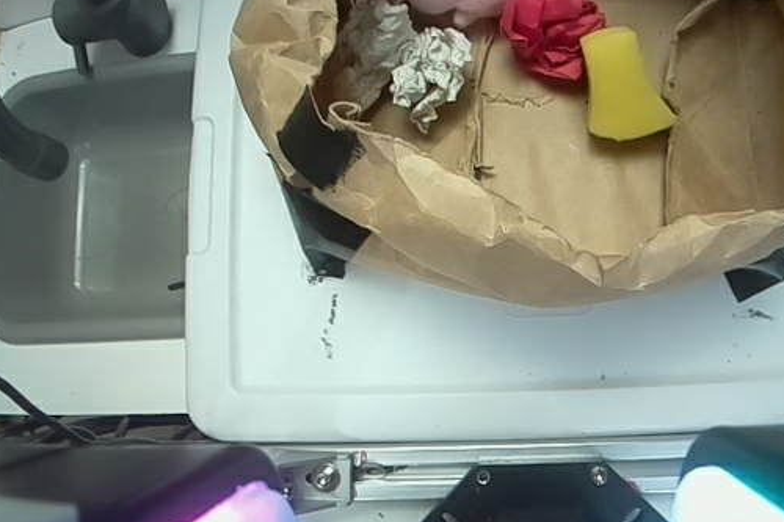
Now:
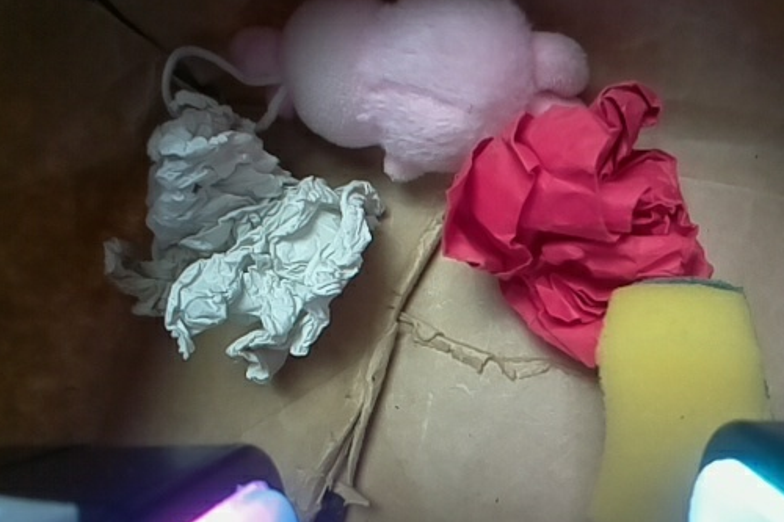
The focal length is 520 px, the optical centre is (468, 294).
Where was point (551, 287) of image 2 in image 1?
[550, 51]
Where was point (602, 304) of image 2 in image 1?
[575, 51]
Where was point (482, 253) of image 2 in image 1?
[523, 37]
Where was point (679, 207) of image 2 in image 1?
[595, 6]
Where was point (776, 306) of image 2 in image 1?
[643, 50]
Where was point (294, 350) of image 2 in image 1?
[450, 98]
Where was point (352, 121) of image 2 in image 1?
out of view
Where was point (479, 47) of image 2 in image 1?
out of view
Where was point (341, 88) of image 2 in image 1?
out of view
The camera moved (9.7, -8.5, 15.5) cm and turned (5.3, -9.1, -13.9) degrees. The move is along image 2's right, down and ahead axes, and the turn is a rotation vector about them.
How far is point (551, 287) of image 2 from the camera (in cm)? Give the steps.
Match in image 1: (550, 51)
Lens distortion: small
Corrected for the turn = (550, 51) rotated by (-5.3, 9.1, 13.9) degrees = (684, 134)
Parallax in y = 134 - 287 = -153 px
Pixels from centre = 134 - 294 = -160 px
Depth = (focal length · move down - pixels from centre · move ahead) / parallax = (520 · (-8.5) - (-160) · 15.5) / (-153) = (-4420 - (-2480)) / (-153) = -1940 / (-153) = 12.7 cm
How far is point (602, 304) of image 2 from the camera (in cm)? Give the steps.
Match in image 1: (575, 51)
Lens distortion: small
Corrected for the turn = (575, 51) rotated by (-5.3, 9.1, 13.9) degrees = (710, 138)
Parallax in y = 138 - 304 = -166 px
Pixels from centre = 138 - 294 = -156 px
Depth = (focal length · move down - pixels from centre · move ahead) / parallax = (520 · (-8.5) - (-156) · 15.5) / (-166) = (-4420 - (-2418)) / (-166) = -2002 / (-166) = 12.1 cm
